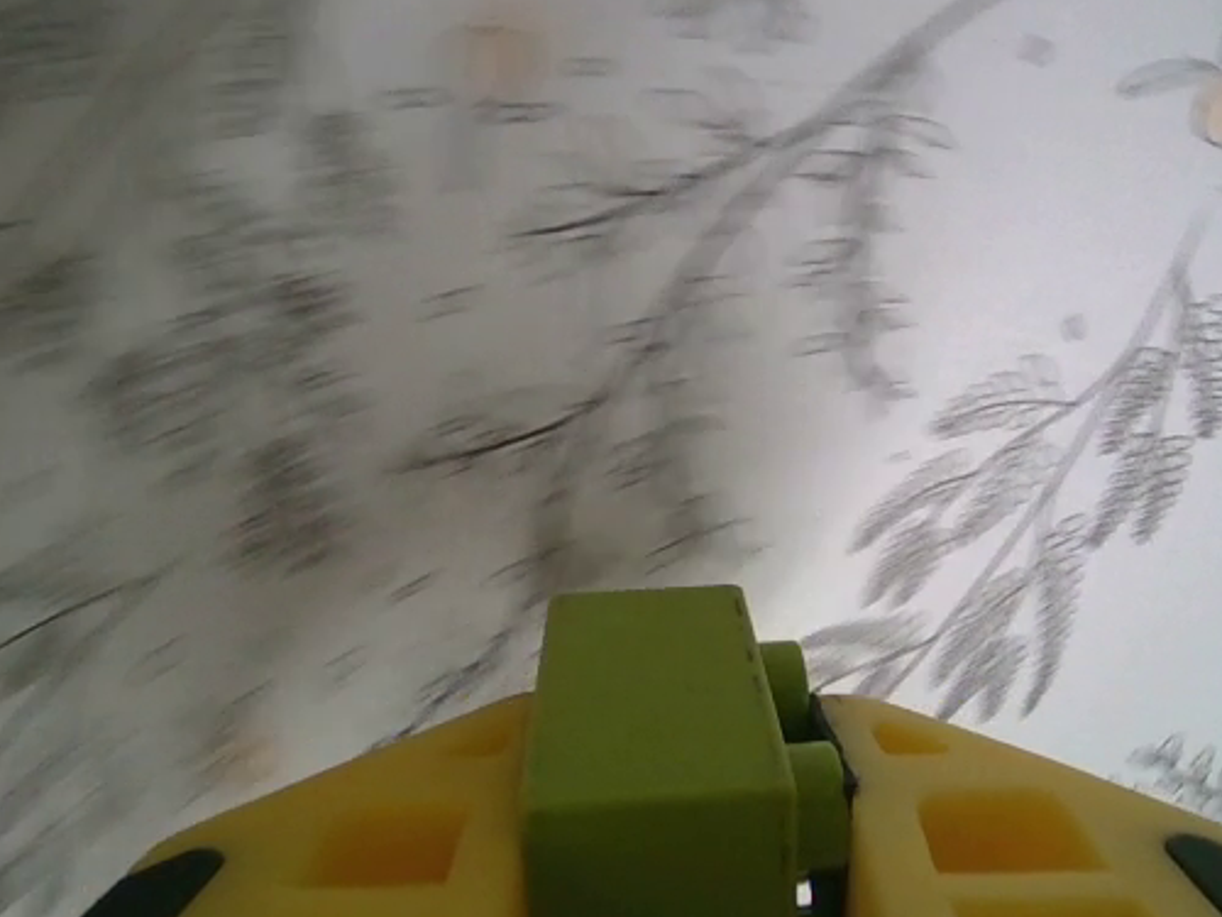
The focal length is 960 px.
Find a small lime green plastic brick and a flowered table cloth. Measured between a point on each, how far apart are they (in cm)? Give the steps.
Small lime green plastic brick: pixel (646, 808), depth ≈ 6.4 cm
Flowered table cloth: pixel (1057, 172), depth ≈ 11.6 cm
Difference across the image ≈ 7.4 cm
Depth difference = 11.6 - 6.4 = 5.2 cm
Total distance = sqrt(difference across the image^2 + depth difference^2) = sqrt(7.4^2 + 5.2^2) = 9.0 cm
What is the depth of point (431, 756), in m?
0.077
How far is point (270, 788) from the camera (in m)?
0.128
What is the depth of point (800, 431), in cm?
12.1
